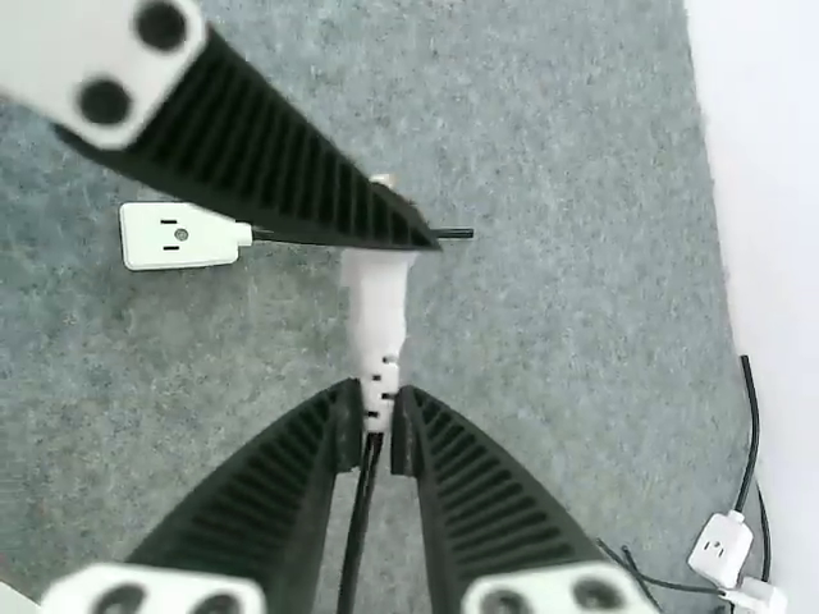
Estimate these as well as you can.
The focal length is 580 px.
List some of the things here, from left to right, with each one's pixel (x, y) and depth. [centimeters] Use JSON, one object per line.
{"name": "white power outlet", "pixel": [154, 234], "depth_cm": 26.1}
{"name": "black cable", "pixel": [259, 234], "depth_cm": 29.7}
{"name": "black cable", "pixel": [741, 500], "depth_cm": 48.0}

